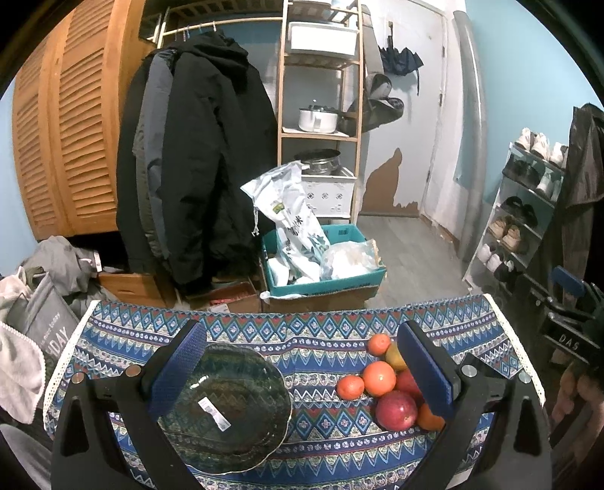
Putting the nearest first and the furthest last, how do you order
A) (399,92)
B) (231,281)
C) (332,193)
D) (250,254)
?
1. (250,254)
2. (332,193)
3. (231,281)
4. (399,92)

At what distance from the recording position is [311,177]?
2.534 feet

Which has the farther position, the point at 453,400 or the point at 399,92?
the point at 399,92

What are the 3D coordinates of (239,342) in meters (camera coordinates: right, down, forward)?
(-0.123, 0.179, 0.437)

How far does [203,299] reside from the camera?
0.853 metres

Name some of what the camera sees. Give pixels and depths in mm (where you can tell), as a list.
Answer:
- shoe rack [521,211]
- wooden shelf [315,135]: 729 mm
- dark green glass plate [223,407]

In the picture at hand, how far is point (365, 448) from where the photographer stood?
10.29 inches

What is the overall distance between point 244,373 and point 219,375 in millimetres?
52

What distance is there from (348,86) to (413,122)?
0.875 m

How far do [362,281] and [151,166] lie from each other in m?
0.676

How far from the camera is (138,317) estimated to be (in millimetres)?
438

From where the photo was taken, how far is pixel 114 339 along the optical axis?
38.1 cm

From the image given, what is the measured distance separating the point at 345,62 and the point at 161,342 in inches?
41.39

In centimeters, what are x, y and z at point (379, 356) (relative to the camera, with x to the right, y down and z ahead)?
(16.0, 20.8, 41.9)

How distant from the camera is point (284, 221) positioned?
2.007 feet

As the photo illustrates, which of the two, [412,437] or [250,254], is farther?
[250,254]

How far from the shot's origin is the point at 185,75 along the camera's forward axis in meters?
0.408

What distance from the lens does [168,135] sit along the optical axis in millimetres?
454
